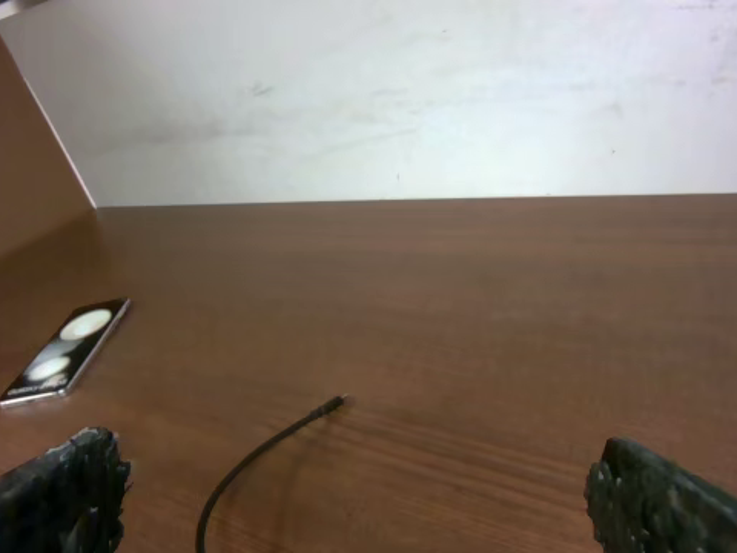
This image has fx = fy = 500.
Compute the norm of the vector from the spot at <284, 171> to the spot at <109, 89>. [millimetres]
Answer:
361mm
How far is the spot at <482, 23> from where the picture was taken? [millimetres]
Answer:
541mm
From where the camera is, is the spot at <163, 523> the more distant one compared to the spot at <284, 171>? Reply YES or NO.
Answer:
NO
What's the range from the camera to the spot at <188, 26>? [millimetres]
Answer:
708mm
